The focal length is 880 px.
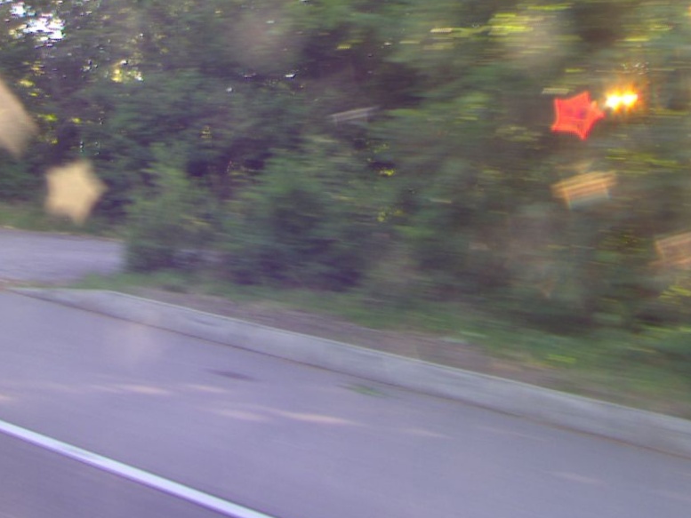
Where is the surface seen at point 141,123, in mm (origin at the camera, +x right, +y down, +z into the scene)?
(-4541, -2906, 19124)

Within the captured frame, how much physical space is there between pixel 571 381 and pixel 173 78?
1554cm

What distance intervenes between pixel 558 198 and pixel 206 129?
885 centimetres

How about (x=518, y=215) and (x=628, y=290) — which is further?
(x=518, y=215)

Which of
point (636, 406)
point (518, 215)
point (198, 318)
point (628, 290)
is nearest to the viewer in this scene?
point (636, 406)

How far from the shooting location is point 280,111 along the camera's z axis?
19.7m

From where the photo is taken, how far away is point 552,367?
9764 mm

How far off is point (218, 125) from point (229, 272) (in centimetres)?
758

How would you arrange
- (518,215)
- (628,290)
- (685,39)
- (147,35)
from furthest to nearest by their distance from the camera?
1. (147,35)
2. (518,215)
3. (628,290)
4. (685,39)

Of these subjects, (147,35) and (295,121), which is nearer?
(295,121)

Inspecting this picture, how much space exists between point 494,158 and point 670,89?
4388mm

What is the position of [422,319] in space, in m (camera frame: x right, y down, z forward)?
(0.87, 0.68, 10.92)

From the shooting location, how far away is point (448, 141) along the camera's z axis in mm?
13288

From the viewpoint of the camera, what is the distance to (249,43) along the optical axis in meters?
22.2

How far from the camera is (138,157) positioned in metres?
19.0

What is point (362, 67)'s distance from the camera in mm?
21527

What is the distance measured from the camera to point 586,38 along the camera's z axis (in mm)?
11333

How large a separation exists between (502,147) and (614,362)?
4.12m

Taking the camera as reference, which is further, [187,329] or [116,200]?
[116,200]

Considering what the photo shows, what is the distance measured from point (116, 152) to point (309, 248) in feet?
29.2

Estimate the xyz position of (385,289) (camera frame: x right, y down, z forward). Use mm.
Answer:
(446, 346, 10997)

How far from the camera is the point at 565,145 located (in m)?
13.1

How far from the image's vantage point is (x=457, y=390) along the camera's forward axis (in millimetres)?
9088
